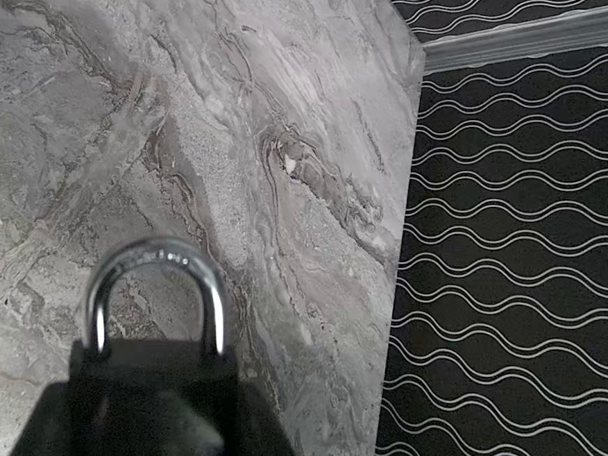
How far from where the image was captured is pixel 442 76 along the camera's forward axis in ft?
2.88

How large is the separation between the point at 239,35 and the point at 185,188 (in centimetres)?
16.0

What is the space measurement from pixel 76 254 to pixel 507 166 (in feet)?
2.14

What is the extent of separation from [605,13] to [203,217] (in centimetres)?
64.6

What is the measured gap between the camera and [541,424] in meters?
0.68

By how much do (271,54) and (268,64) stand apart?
0.043 feet

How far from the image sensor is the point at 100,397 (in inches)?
3.23

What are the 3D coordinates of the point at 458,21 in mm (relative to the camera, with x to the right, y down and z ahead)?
(231, -309, 802)

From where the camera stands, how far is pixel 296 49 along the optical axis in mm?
531

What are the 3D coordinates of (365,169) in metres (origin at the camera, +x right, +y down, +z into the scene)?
(0.074, -0.078, 0.675)

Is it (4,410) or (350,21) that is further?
(350,21)

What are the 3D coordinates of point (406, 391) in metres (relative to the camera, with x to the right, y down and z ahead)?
(0.123, 0.202, 0.764)

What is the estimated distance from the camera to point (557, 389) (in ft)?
2.24

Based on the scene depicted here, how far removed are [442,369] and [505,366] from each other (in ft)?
0.24

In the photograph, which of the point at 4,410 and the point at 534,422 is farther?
the point at 534,422

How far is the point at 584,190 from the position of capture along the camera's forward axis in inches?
28.73

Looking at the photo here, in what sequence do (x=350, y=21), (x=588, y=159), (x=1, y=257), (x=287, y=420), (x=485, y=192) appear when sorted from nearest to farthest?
(x=1, y=257)
(x=287, y=420)
(x=350, y=21)
(x=588, y=159)
(x=485, y=192)

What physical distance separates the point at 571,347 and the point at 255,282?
1.301 feet

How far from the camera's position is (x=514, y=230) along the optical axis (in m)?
0.76

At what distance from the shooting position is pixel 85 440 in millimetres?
81

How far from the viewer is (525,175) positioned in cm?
77.0

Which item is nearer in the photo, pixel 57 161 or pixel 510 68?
pixel 57 161

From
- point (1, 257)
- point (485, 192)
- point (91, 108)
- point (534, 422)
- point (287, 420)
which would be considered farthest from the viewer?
point (485, 192)
